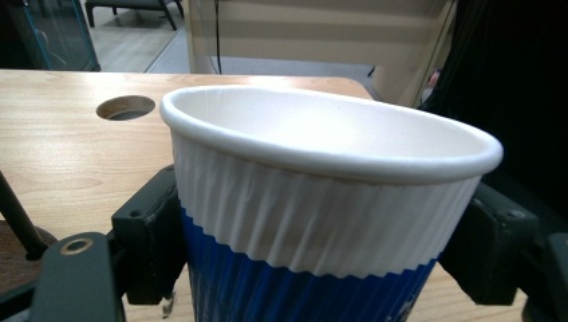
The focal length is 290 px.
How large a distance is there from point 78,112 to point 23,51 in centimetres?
124.7

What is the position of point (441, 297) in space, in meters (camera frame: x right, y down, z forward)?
(0.079, 0.068, 0.144)

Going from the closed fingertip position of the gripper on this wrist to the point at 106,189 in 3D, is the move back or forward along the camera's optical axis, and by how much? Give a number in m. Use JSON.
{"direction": "forward", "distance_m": 0.072}

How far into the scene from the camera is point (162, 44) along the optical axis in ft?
8.038

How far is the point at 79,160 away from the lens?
205 millimetres

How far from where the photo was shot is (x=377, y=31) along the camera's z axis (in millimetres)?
1366

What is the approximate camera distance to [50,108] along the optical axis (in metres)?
0.260

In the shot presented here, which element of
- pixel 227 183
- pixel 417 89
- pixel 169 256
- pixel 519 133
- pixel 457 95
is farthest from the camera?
pixel 417 89

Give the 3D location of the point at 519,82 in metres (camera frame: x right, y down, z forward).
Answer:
(0.811, -0.269, 0.994)

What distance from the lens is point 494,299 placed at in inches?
2.71

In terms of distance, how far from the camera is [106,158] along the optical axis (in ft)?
0.683

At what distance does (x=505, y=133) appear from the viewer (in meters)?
1.045

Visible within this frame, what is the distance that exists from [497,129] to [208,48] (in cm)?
124.6

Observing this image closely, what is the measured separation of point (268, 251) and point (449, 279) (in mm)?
143

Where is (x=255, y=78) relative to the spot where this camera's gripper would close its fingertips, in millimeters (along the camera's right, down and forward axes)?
(-42, -105, 237)

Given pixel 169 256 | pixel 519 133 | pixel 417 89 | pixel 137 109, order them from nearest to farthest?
pixel 169 256
pixel 137 109
pixel 519 133
pixel 417 89

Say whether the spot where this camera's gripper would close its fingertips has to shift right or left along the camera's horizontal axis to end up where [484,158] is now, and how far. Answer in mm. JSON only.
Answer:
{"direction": "right", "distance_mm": 27}

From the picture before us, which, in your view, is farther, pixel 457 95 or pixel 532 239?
pixel 457 95

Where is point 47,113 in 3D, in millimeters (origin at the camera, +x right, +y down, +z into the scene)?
(-205, -41, 251)

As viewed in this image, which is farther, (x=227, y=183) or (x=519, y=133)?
(x=519, y=133)

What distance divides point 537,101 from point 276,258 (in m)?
1.224

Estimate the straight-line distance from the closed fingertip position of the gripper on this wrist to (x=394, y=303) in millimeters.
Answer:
60

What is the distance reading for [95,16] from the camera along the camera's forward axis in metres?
3.065

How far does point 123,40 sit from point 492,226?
2.993 meters

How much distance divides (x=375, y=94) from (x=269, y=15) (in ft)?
3.324

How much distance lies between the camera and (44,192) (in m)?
0.178

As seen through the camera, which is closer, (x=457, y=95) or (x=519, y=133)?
(x=519, y=133)
